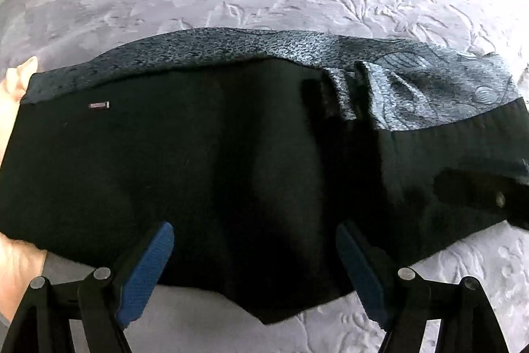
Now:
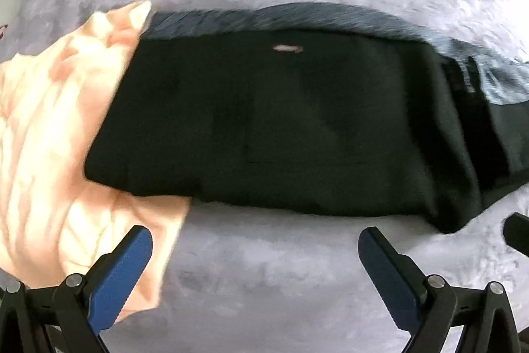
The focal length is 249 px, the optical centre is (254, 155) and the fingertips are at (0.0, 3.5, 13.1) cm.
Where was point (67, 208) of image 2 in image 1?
out of view
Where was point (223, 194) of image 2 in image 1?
[52, 247]
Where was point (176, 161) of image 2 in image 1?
[30, 216]
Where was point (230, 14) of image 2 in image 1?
[69, 71]
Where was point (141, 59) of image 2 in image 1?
[19, 123]
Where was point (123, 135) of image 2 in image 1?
[5, 191]
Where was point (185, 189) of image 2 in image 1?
[35, 241]
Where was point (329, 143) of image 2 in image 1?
[116, 206]
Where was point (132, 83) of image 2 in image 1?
[13, 145]
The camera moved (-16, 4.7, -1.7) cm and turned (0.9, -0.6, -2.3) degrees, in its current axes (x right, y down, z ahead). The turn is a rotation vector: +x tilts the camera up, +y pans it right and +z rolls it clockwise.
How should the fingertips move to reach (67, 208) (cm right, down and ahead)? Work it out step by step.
Same point in image 1: out of view, so can't triangulate
Estimated depth ~ 18.1 cm
Right of the camera ~ -17.6 cm
Down from the camera ~ 5.0 cm
From the fingertips = (right, down, depth) - fingertips = (-17.6, 5.0, 18.1) - (0.0, 3.5, 13.1) = (-17.6, 1.5, 5.0) cm
Would closing now pinch that exact spot? no
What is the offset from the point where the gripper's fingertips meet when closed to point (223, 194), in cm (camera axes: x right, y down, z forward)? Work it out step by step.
Same point in image 1: (52, 247)
Lens distortion: too large to triangulate
Estimated depth ~ 17.5 cm
Right of the camera = (x - centre x) * depth / focal length = (223 - 254) * 17.5 / 249 = -2.2 cm
Down from the camera = (y - centre y) * depth / focal length = (194 - 155) * 17.5 / 249 = 2.7 cm
From the fingertips = (right, down, depth) - fingertips = (-2.2, 2.7, 17.5) - (0.0, 3.5, 13.1) = (-2.2, -0.8, 4.4) cm
Would closing now pinch that exact spot? no
